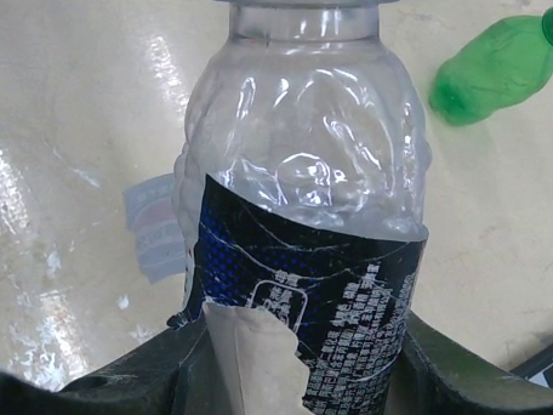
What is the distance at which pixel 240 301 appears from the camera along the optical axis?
8.0cm

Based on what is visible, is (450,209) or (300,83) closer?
(300,83)

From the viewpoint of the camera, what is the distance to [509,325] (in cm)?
43.8

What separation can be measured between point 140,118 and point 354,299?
1.171ft

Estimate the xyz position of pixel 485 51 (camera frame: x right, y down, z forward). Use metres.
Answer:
(0.167, -0.125, 0.376)

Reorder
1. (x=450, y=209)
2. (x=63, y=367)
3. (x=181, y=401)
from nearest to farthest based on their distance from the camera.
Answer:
(x=181, y=401), (x=63, y=367), (x=450, y=209)

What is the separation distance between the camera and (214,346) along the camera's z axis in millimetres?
94

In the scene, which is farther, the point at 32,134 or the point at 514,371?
the point at 514,371

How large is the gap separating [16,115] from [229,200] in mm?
369

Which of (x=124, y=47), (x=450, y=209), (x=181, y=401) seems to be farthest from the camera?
(x=450, y=209)

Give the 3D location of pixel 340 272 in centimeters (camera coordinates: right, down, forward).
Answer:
(1.0, 1.0, 7.6)

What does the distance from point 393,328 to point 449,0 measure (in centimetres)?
48.9

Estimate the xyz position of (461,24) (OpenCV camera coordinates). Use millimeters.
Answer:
(189, -187, 484)

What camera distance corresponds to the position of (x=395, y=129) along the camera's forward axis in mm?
80

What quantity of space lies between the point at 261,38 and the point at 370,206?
0.107 ft

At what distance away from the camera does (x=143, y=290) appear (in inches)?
14.90

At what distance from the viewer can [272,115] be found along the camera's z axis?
3.02 inches

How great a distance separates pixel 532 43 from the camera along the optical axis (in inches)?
13.29

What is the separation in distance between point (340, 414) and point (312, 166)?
4.7 cm

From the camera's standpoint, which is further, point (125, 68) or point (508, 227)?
point (508, 227)

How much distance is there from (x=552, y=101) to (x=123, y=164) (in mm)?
435

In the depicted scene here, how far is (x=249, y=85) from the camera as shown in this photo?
78 millimetres

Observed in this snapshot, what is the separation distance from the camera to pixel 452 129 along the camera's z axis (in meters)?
0.461
